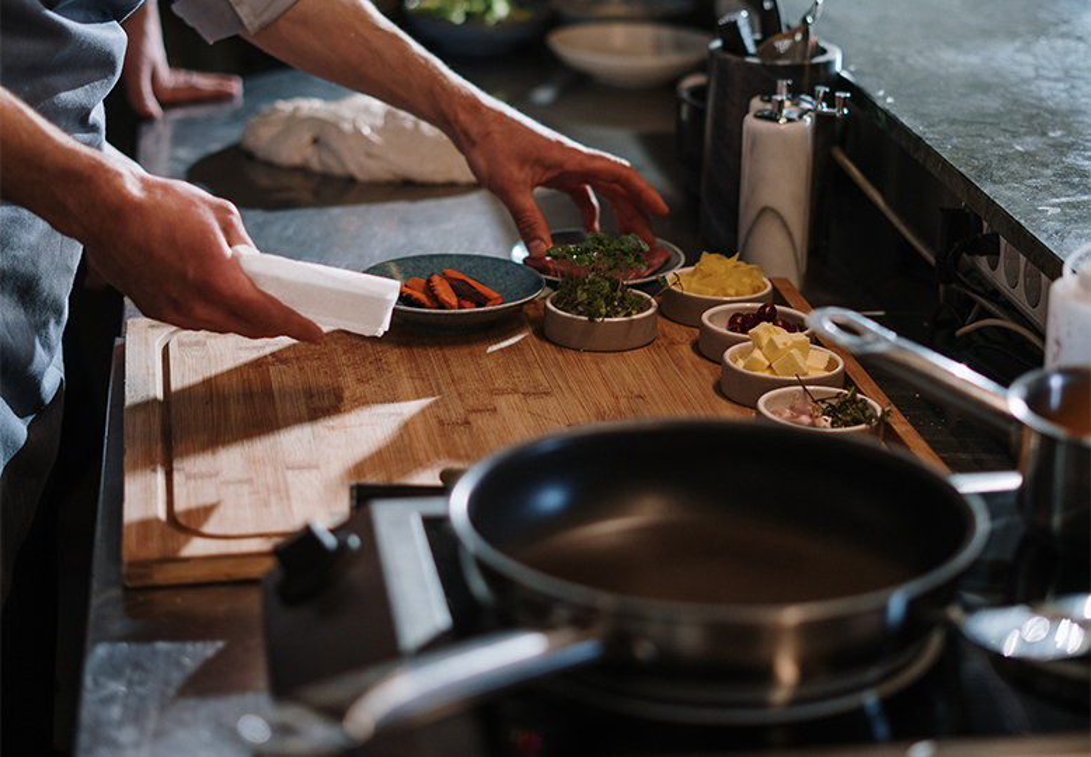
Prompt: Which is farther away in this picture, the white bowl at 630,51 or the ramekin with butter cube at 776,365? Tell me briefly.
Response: the white bowl

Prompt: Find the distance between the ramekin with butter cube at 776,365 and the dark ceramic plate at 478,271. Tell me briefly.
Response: That's roughly 0.34 meters.

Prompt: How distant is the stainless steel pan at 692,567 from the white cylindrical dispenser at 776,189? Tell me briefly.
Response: approx 0.61 meters

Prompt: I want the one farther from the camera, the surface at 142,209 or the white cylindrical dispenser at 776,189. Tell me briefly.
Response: The white cylindrical dispenser at 776,189 is further.

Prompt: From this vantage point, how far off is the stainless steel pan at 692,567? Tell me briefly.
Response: Looks like 1.00 meters.

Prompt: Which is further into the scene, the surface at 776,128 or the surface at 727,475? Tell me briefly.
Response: The surface at 776,128 is the more distant one.

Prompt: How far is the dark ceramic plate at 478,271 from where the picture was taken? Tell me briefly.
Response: I'd say 1.48 meters.

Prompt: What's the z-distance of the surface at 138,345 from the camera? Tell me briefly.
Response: About 1.34 meters.

